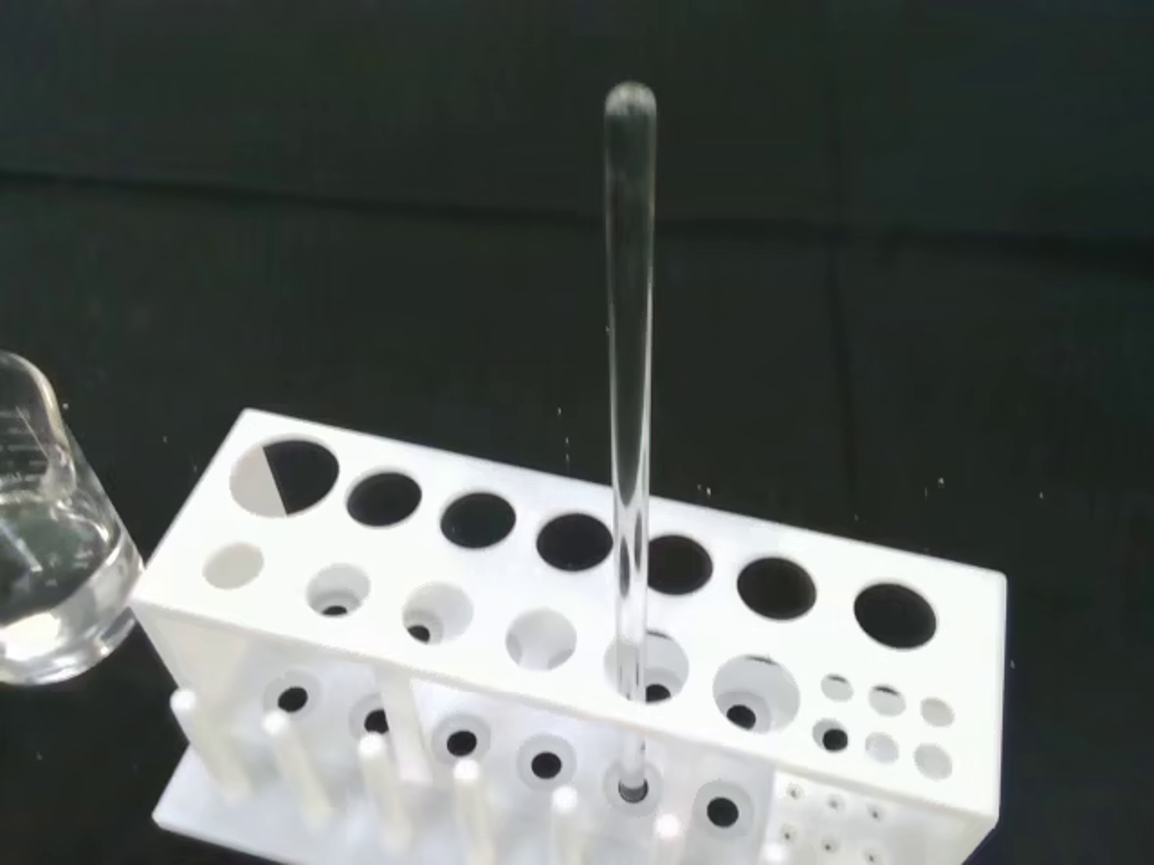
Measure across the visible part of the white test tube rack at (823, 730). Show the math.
Physical span ~ 22.5 cm
Edges: (135, 607), (998, 793)
Span in the image = sqrt((998 - 135)**2 + (793 - 607)**2) = 883 px
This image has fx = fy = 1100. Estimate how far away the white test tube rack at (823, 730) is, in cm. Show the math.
Depth = focal length * physical span / span in the image = 1100 * 22.5 / 883 = 28.0 cm
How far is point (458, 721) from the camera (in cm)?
36.2
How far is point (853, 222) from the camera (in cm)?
52.7
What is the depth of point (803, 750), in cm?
26.8
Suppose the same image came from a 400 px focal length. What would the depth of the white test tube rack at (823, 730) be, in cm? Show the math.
Depth = focal length * physical span / span in the image = 400 * 22.5 / 883 = 10.2 cm
